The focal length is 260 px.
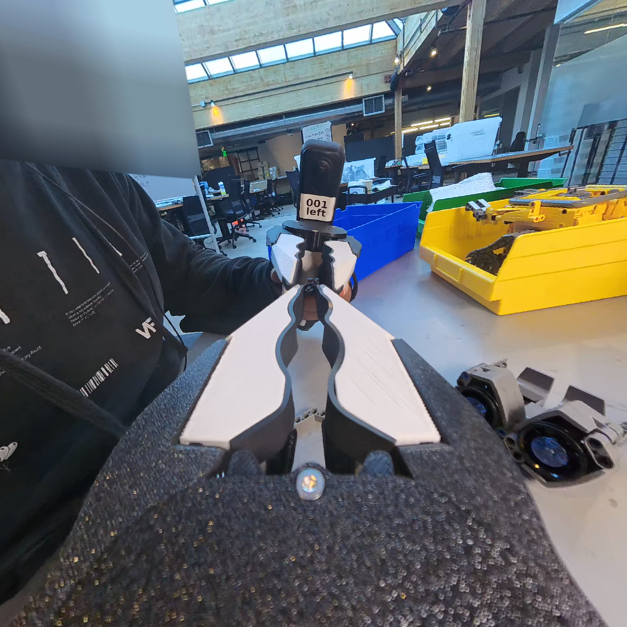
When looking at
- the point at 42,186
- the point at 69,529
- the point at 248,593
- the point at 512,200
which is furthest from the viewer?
the point at 512,200

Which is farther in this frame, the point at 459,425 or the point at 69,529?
the point at 69,529

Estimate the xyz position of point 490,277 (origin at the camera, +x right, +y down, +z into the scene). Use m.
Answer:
(0.207, -0.042, 0.309)

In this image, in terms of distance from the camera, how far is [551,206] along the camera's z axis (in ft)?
1.03

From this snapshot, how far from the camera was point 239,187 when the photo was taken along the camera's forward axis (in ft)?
13.81

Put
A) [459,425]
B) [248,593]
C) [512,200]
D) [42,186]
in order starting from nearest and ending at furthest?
[248,593] → [459,425] → [42,186] → [512,200]

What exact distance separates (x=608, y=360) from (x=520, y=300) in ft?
0.32

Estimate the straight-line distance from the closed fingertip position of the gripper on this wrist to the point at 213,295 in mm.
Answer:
292

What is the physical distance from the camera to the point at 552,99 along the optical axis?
4.32 metres

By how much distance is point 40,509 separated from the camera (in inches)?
6.38

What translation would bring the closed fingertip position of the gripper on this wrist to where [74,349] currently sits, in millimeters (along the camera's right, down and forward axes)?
(-184, 42, 50)

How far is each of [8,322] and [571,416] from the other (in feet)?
1.13

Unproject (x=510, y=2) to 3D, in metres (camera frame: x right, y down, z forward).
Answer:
(2.941, -4.629, 3.919)

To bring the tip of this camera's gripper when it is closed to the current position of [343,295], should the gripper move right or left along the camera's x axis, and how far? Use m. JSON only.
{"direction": "right", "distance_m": 0.034}

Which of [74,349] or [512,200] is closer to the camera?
[74,349]

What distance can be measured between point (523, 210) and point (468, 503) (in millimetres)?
405

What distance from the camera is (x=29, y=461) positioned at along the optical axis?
161 millimetres

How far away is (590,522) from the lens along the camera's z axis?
0.14 metres

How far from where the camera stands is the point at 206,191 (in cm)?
425.6

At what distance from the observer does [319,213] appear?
12.05 inches

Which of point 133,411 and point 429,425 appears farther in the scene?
point 133,411

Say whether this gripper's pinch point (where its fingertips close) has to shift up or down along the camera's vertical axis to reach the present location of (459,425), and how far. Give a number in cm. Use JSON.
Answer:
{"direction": "down", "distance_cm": 4.3}

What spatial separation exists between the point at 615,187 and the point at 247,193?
521.8 centimetres

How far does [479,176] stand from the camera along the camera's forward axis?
0.66 metres

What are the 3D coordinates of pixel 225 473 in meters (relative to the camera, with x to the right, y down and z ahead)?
(-0.020, 0.037, 0.060)

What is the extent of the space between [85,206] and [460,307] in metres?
0.45

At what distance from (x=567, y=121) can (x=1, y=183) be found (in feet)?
21.41
